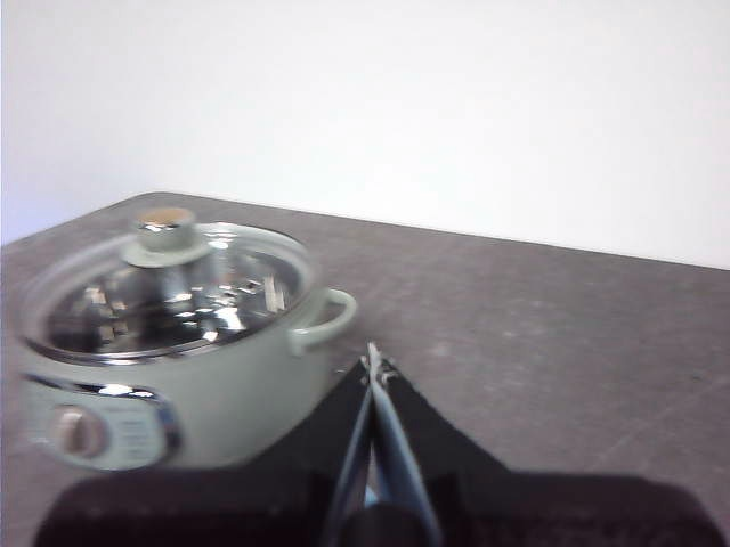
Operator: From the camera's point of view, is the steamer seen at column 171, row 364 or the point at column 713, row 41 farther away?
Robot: The point at column 713, row 41, I'd say.
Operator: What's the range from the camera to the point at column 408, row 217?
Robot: Close to 89.3 centimeters.
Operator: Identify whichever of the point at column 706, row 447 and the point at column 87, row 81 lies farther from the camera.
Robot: The point at column 87, row 81 is the more distant one.
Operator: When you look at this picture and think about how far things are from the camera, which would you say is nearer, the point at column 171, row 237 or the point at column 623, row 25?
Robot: That would be the point at column 171, row 237.
